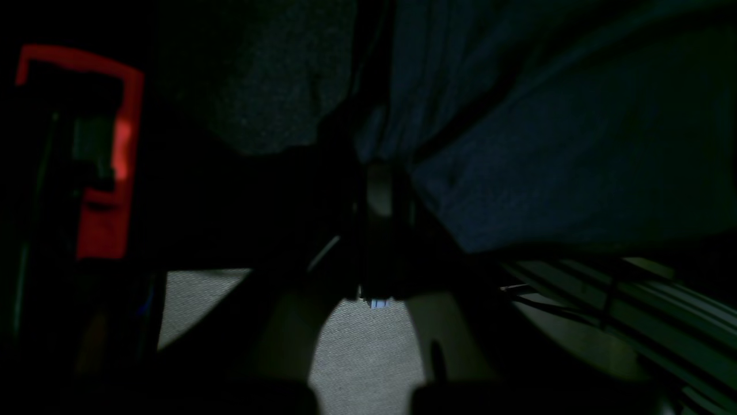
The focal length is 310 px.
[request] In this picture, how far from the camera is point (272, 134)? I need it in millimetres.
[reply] Approx. 121 millimetres
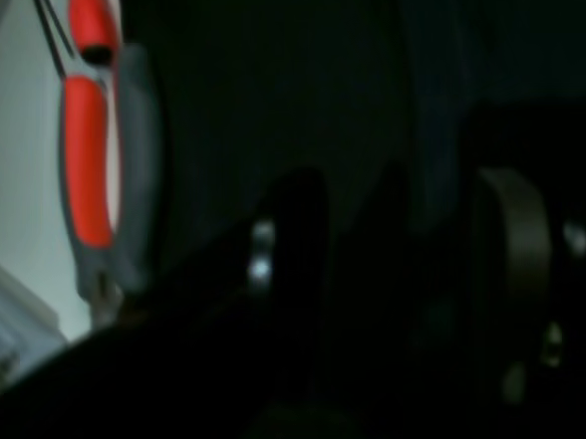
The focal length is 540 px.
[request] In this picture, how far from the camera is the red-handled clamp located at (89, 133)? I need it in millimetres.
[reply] Approx. 276 millimetres
